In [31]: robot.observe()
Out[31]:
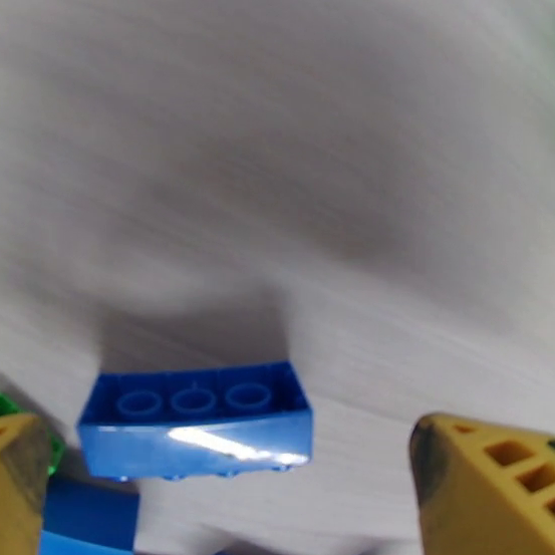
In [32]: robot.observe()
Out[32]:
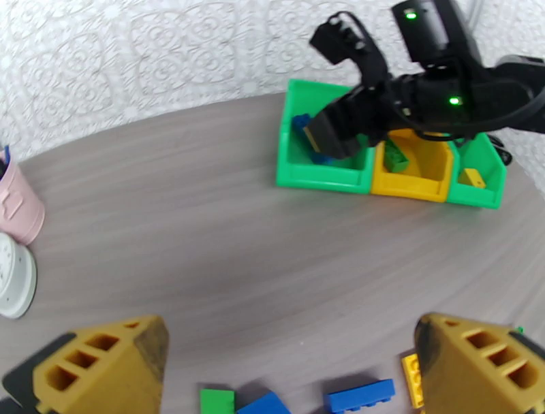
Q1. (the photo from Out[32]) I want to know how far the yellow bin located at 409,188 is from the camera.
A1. Approximately 35 centimeters

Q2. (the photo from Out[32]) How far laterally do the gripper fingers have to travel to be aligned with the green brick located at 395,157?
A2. 17 centimeters right

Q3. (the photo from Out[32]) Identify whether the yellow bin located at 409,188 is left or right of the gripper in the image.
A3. Right

